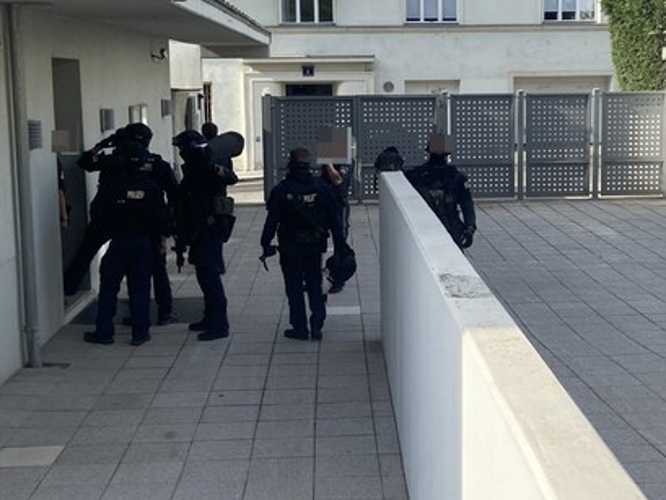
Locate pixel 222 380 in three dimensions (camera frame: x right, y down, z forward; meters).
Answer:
(-0.81, 0.95, 8.72)

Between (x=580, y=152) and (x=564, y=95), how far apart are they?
102cm

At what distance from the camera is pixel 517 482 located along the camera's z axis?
2.62 metres

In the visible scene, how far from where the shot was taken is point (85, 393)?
839cm

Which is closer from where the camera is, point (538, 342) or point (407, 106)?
point (538, 342)

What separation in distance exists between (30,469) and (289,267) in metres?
3.56

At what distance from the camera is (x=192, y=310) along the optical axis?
37.7 ft

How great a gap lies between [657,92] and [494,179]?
3.30 metres

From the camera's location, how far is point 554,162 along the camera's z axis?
66.1 feet

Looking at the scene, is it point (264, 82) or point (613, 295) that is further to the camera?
point (264, 82)

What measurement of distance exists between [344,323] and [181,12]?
310cm

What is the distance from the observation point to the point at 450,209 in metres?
11.0

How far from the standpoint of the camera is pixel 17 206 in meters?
9.13

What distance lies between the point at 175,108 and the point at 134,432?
43.0 ft

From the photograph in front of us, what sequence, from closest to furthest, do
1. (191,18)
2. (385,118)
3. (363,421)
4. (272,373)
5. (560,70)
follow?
1. (363,421)
2. (272,373)
3. (191,18)
4. (385,118)
5. (560,70)

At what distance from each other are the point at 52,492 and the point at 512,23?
1073 inches

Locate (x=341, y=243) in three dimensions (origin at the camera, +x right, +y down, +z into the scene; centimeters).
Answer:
(7, -5, 969)

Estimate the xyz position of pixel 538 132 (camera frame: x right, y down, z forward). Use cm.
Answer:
(350, -200, 2006)

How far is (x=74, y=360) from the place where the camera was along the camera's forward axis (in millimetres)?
9349

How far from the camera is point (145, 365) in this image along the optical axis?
920 centimetres

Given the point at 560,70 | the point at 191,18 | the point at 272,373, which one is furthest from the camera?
the point at 560,70

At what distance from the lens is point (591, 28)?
3168 cm

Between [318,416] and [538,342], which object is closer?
[318,416]
